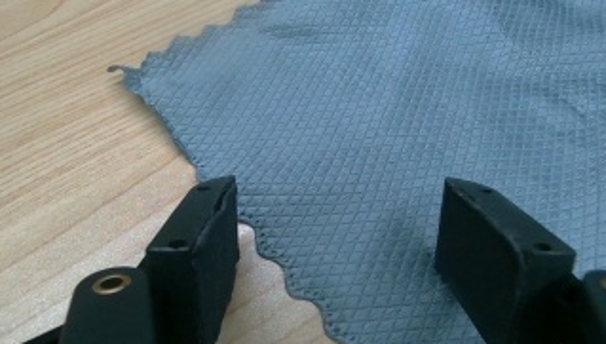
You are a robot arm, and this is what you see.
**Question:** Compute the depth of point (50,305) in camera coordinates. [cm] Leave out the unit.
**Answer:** 10.0

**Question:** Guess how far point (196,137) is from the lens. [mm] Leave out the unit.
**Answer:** 126

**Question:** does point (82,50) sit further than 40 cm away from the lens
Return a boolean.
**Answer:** False

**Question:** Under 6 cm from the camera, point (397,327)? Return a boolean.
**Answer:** False

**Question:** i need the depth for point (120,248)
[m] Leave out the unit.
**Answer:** 0.108

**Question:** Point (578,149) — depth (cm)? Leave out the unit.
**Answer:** 12.7

